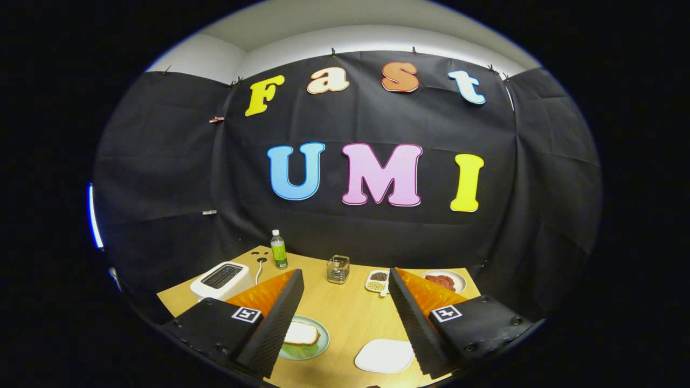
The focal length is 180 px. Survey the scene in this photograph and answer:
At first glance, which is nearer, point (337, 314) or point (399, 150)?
point (337, 314)

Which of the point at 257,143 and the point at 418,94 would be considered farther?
the point at 257,143

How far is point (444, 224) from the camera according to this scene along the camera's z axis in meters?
0.747

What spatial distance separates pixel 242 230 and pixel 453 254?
128.5 cm

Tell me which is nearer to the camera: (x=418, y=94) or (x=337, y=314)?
(x=337, y=314)

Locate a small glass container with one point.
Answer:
(338, 269)

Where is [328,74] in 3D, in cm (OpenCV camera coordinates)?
(-12.7, -82.7, 74.9)

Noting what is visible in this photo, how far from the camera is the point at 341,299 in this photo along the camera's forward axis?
54.3 cm

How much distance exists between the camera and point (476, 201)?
699mm

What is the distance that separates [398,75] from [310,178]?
794 millimetres

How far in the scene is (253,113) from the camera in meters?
0.878

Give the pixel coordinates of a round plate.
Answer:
[322,345]

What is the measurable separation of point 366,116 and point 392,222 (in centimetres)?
58.5

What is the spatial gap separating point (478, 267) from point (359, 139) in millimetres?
1024

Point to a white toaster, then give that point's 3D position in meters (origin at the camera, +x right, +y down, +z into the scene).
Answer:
(222,280), at (-0.359, 0.256, 0.349)

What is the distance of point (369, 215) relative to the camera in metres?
0.815

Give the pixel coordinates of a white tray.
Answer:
(384,355)

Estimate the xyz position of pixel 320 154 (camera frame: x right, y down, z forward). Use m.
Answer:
(-0.144, -0.260, 0.819)

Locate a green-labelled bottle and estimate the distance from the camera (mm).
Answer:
[278,250], 714 mm

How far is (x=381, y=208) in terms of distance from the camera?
2.617 ft

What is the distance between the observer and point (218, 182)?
95.4cm

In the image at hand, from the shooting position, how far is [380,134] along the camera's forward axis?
747 mm

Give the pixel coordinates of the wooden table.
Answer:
(350, 310)
